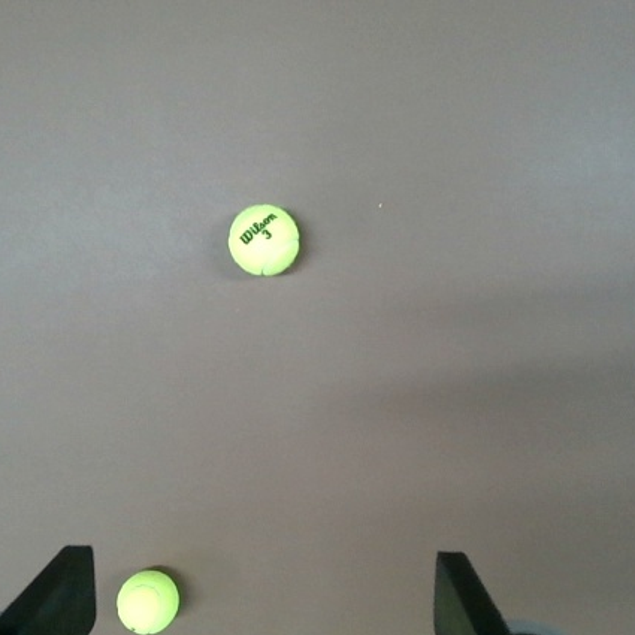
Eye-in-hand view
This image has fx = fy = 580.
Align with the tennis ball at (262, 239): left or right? left
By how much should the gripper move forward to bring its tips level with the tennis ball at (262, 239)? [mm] 393 mm
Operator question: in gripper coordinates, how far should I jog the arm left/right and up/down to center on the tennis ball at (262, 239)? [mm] left: 28 mm, up: 146 mm
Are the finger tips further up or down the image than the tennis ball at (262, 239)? down
